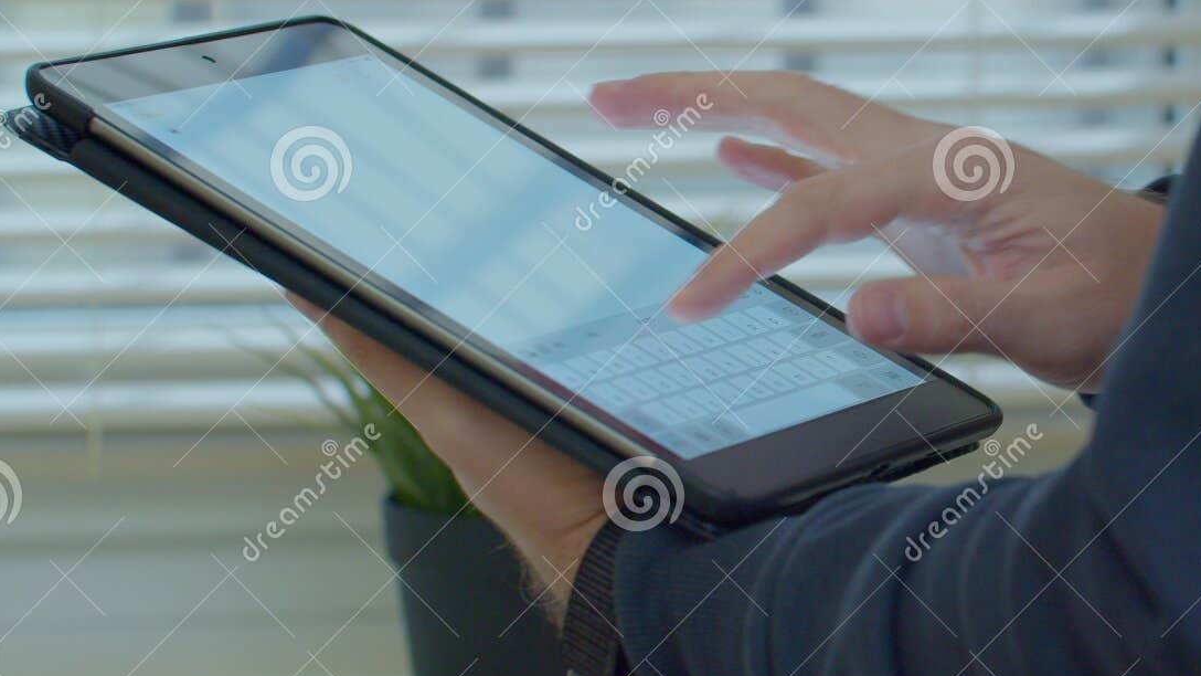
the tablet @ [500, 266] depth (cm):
70.7
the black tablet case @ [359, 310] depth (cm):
66.5
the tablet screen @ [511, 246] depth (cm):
71.8
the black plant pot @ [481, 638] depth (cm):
97.8
